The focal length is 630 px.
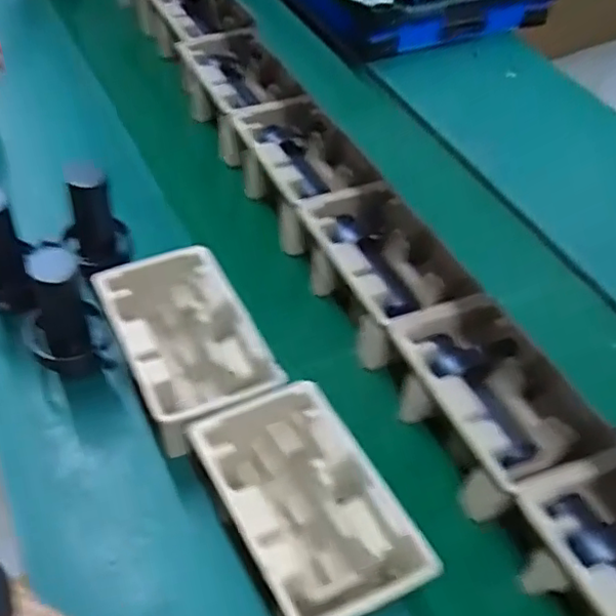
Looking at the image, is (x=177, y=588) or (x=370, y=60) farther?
(x=370, y=60)

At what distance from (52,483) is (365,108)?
976 mm

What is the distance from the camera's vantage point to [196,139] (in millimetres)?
1237

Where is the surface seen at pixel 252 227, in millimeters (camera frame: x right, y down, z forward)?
(-102, -133, 1096)

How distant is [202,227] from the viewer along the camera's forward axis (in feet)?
4.018

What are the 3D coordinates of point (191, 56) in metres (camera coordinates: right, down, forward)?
(-0.210, -0.424, 1.125)

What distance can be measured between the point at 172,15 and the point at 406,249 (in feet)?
2.265

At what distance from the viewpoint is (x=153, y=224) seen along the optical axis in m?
1.245

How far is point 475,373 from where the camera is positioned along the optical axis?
2.487 ft

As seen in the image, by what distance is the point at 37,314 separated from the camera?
735 mm

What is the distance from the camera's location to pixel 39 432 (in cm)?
69.9

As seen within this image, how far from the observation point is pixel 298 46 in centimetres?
135.6

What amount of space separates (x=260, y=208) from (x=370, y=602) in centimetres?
68.7

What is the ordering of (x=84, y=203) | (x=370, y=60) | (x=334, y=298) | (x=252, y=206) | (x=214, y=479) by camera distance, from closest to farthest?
(x=214, y=479), (x=84, y=203), (x=334, y=298), (x=252, y=206), (x=370, y=60)

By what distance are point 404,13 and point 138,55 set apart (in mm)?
543

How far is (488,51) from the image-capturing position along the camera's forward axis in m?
1.418

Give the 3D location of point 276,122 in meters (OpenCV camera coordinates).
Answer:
(-0.060, -0.284, 1.041)

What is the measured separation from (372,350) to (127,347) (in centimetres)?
32.7

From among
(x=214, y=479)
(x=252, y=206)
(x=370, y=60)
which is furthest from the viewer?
(x=370, y=60)

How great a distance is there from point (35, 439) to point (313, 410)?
333 mm

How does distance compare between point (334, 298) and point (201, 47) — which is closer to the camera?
point (334, 298)

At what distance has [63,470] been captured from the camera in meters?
0.658

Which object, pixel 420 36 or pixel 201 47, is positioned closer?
pixel 201 47
